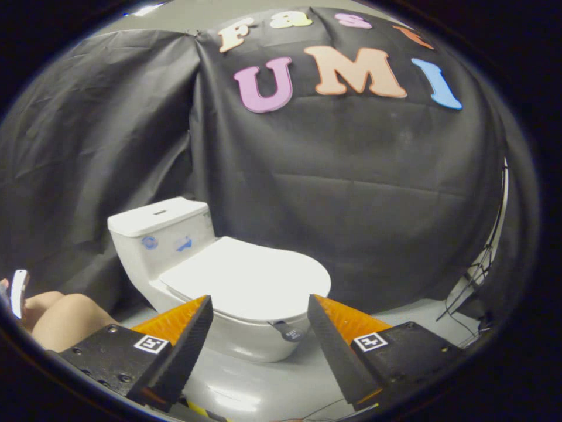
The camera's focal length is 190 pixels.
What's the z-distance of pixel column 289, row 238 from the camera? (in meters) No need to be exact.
About 0.76 m.
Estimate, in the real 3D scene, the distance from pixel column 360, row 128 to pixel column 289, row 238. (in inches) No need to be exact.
Looks like 22 in.
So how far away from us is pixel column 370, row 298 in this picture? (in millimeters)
That's 685 mm.
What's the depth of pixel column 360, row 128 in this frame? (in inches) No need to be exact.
I'd say 21 in.
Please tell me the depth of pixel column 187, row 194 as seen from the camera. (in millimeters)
It's about 845 mm away.
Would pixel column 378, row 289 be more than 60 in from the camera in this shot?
no
